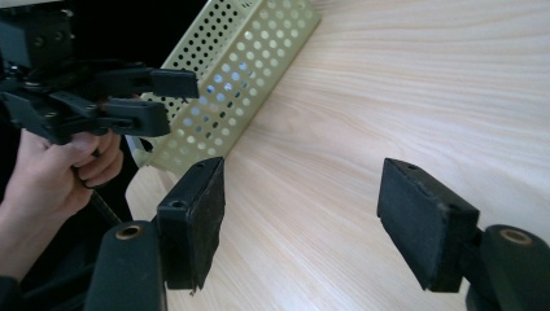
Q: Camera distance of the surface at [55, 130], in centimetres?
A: 17.6 cm.
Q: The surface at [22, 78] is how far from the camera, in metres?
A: 0.205 m.
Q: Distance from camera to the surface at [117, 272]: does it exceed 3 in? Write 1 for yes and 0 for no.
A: 0
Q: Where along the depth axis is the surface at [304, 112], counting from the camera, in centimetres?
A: 30.2 cm.
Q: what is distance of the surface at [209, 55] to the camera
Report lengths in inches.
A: 19.5 in.
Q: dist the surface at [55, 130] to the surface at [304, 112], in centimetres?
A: 21.4 cm.
